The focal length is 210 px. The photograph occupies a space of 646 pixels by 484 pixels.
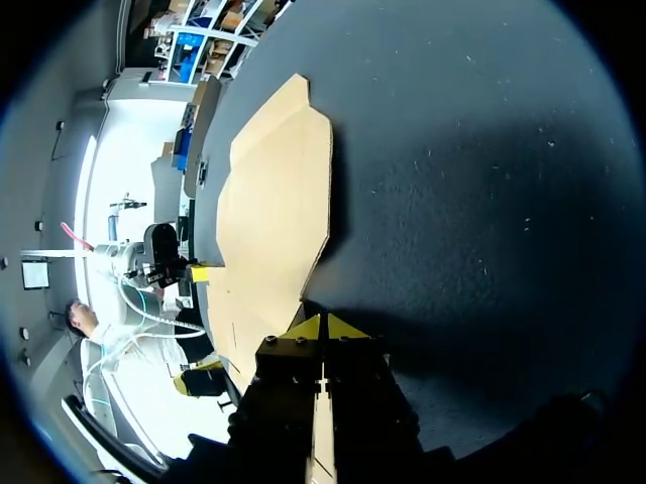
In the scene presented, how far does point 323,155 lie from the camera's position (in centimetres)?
11.6

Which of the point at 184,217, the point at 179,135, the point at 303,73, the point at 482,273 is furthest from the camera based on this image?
the point at 179,135

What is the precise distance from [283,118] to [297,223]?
98 mm

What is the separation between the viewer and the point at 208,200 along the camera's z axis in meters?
0.43

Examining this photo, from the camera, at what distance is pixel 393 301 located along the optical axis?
0.09 metres

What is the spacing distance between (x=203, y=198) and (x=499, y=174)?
59.8 cm

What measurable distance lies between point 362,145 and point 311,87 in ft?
0.27

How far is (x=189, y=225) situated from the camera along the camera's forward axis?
1183 mm

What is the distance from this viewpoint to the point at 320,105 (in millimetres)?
121

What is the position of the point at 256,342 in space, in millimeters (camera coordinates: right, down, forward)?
(-74, 108, 204)

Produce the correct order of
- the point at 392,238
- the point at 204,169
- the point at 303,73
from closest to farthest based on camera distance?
the point at 392,238
the point at 303,73
the point at 204,169

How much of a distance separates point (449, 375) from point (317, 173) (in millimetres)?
122

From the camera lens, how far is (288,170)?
5.85 inches

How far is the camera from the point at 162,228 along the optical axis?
303 mm

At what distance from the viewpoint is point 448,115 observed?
6.2cm

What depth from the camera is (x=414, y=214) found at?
7.7cm

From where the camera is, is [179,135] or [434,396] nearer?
[434,396]

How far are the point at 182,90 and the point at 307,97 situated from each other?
148.32 inches

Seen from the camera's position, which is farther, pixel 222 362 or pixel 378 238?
pixel 222 362

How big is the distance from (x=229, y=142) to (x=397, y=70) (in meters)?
0.32

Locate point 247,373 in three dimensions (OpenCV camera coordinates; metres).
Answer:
(-0.112, 0.191, 0.251)

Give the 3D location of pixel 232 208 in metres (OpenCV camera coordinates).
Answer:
(-0.120, -0.044, 0.255)

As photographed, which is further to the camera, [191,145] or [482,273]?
[191,145]
